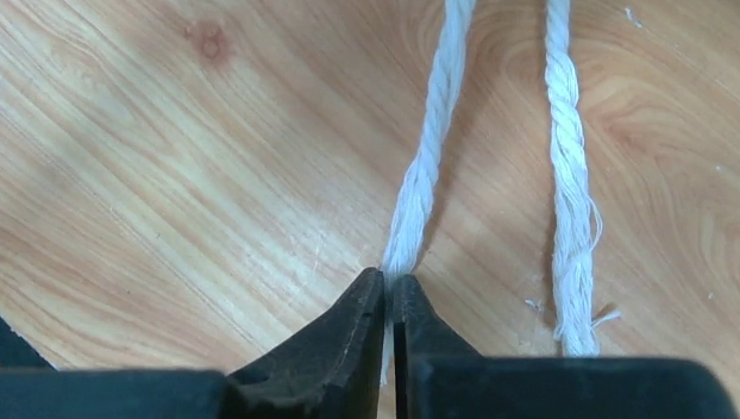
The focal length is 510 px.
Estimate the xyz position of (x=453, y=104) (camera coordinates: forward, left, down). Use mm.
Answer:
(149, -25, -31)

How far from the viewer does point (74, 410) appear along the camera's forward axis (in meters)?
0.034

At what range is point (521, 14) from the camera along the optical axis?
0.146m

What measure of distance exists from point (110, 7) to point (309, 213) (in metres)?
0.094

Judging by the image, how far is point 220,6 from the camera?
16.4 centimetres

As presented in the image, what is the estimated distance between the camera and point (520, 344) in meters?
0.145

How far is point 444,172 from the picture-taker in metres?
0.150

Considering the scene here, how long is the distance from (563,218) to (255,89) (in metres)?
0.101

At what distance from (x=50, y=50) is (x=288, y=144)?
87 mm

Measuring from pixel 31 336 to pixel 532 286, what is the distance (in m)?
0.163

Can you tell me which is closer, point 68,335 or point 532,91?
point 532,91

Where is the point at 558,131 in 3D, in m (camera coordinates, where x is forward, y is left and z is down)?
(0.143, -0.054, -0.022)

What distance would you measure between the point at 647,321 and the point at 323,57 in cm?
12.3

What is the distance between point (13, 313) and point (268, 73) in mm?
117

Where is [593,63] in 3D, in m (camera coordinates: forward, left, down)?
(0.142, -0.064, -0.042)

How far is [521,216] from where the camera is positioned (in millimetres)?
146

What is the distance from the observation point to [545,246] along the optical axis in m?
0.144

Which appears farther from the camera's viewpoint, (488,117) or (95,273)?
(95,273)

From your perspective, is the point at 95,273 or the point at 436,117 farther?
the point at 95,273

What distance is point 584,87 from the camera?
5.61 inches

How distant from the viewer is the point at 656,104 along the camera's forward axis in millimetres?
139
